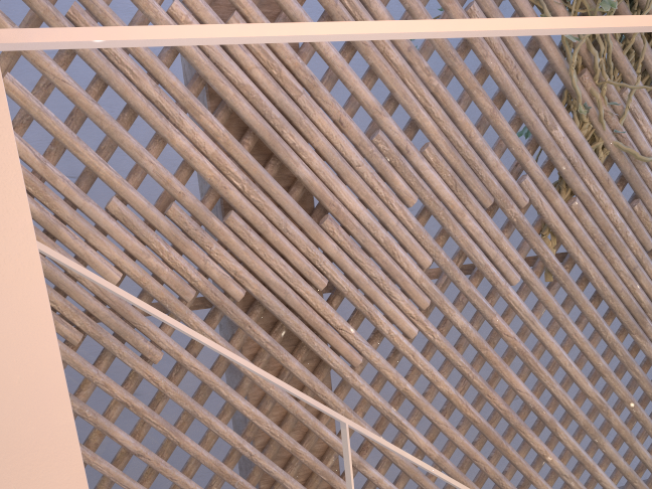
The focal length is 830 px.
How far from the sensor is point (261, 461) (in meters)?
2.05

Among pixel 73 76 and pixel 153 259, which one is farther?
pixel 73 76

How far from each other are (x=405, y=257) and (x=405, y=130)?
31 centimetres

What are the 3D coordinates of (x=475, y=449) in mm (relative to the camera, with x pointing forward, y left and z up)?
(2373, -432, -545)

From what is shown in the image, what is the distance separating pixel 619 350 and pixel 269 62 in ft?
4.33

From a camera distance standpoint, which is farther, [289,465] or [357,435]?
[357,435]

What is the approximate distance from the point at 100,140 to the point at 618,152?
1.87 m

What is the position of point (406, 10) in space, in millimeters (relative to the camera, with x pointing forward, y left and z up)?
(2354, -187, 499)

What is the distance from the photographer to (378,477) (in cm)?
221

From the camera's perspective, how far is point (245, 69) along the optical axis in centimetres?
213

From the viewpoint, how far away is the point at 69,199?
191cm

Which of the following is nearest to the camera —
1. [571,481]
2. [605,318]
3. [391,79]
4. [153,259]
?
[153,259]

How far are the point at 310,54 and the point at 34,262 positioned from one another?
1.81 metres

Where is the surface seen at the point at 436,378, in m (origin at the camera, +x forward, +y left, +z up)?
(2.32, -0.30, -0.34)

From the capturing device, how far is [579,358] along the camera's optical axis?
266 cm

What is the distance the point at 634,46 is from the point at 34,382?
2.49 m

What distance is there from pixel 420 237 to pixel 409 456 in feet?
2.77

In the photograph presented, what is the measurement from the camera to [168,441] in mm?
2003

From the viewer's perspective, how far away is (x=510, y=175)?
8.09ft

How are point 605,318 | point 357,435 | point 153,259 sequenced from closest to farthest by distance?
point 153,259 → point 605,318 → point 357,435

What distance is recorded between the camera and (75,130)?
199cm

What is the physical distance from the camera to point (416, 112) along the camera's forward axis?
233 cm

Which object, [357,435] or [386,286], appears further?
[357,435]
